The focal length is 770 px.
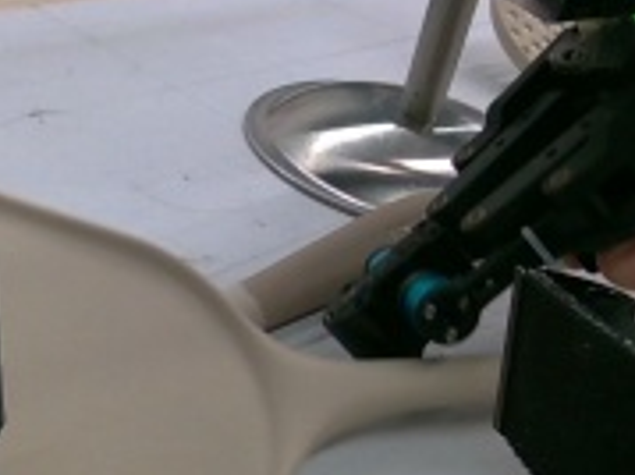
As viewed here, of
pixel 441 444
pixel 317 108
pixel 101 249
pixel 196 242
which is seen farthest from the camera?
pixel 317 108

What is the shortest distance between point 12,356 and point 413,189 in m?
0.19

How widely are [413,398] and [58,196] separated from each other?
0.14 metres

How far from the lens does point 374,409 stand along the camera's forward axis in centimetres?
20.7

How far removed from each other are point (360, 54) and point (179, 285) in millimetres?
306

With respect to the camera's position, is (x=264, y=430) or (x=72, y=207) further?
(x=72, y=207)

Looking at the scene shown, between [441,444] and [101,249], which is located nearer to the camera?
[101,249]

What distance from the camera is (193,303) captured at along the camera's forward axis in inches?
7.74

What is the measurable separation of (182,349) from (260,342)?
22 mm

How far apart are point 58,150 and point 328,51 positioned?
0.21 m

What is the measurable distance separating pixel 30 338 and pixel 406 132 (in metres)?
0.23

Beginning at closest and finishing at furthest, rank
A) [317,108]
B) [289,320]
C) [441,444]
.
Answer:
[441,444] → [289,320] → [317,108]

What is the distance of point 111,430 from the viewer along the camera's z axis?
0.17m

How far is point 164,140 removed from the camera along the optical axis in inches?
12.88

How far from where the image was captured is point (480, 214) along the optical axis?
201 mm

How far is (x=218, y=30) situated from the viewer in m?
0.46

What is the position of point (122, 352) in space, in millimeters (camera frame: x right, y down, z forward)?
(-47, 28, 181)

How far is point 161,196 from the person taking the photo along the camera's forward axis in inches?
11.28

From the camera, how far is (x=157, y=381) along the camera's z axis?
18.2cm

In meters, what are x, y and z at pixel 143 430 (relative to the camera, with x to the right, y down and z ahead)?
(-0.041, 0.045, 0.174)

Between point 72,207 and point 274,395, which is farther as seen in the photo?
point 72,207

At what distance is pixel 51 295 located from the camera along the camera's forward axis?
177 millimetres

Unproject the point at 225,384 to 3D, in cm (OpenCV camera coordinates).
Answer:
(-2.3, 3.7, 19.1)
